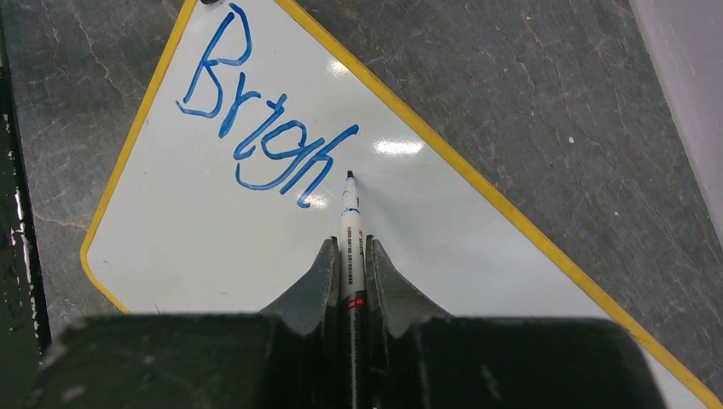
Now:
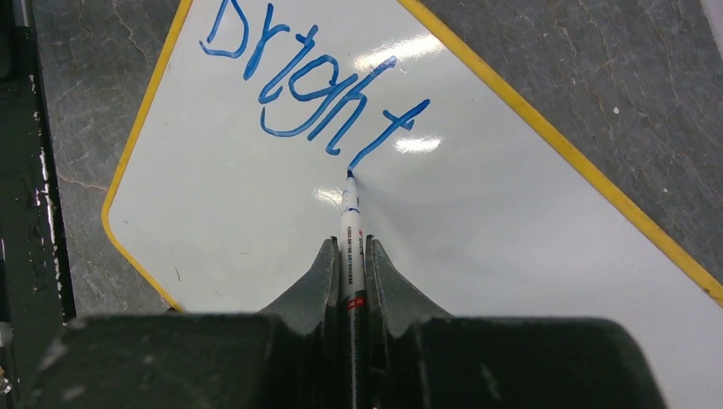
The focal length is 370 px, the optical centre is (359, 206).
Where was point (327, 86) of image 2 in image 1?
[297, 147]
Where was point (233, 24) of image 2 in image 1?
[208, 88]
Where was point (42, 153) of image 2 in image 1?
[17, 193]
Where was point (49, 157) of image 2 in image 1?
[24, 196]
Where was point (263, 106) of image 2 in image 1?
[237, 162]
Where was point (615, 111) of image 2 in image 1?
[570, 140]
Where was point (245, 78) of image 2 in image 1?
[221, 136]
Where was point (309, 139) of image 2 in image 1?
[281, 193]
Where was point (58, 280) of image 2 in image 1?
[34, 319]
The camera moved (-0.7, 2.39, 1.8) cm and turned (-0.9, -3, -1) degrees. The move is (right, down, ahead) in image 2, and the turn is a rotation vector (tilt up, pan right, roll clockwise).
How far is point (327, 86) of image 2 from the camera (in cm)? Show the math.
In image 1: (297, 147)
Lens distortion: small
Corrected for the turn = (297, 147) rotated by (0.9, 3, 1) degrees = (318, 141)
Parallax in y = 141 - 86 = 55 px
Pixels from centre = 141 - 206 = -65 px
Depth = (focal length * move down - pixels from centre * move ahead) / parallax = (370 * 2.39 - (-65) * 1.8) / 55 = (884.3 - (-117)) / 55 = 1001.3 / 55 = 18.2 cm
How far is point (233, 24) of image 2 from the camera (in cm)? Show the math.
In image 1: (208, 88)
Lens distortion: small
Corrected for the turn = (208, 88) rotated by (0.9, 3, 1) degrees = (232, 82)
Parallax in y = 82 - 24 = 58 px
Pixels from centre = 82 - 206 = -124 px
Depth = (focal length * move down - pixels from centre * move ahead) / parallax = (370 * 2.39 - (-124) * 1.8) / 58 = (884.3 - (-223.2)) / 58 = 1107.5 / 58 = 19.1 cm
